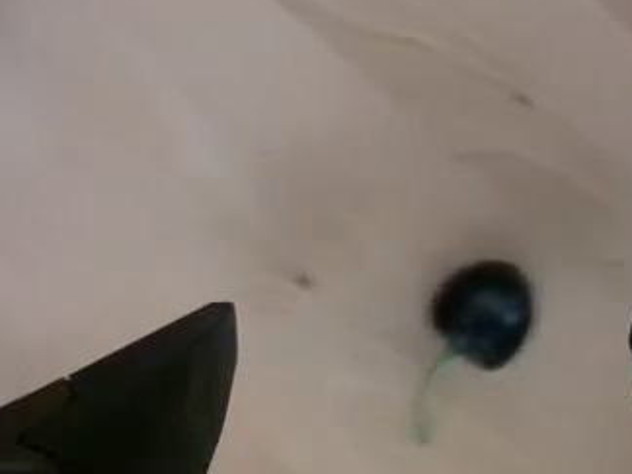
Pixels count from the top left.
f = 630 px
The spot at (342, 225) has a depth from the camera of 6.1 inches.
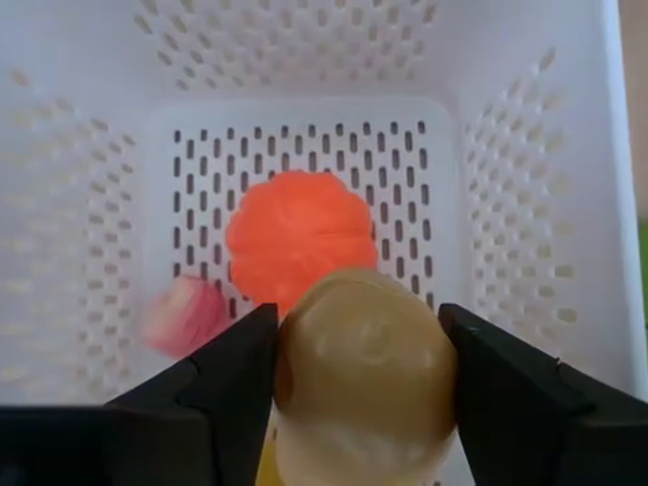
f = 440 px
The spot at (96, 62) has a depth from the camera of 5.4 inches.
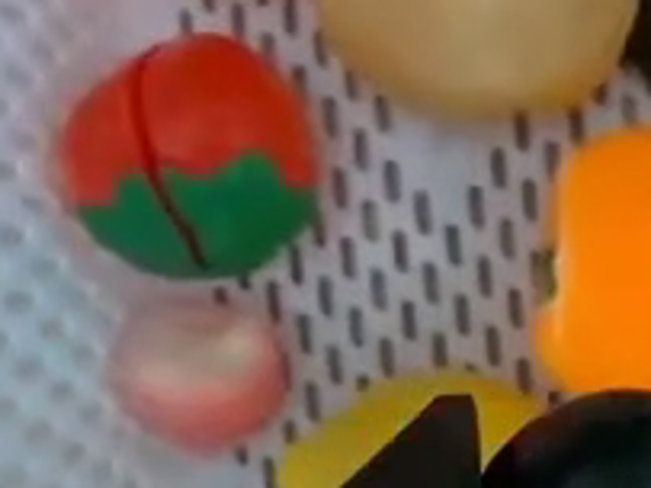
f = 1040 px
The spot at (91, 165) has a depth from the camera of 7.3 inches.
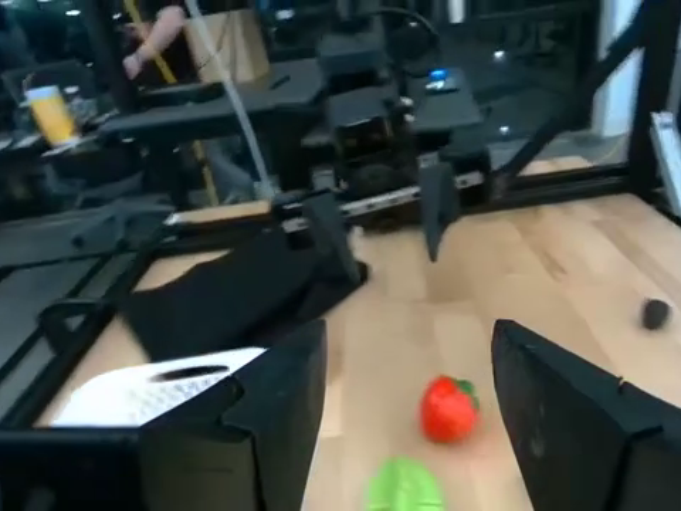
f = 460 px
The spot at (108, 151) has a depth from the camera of 72.9 inches.
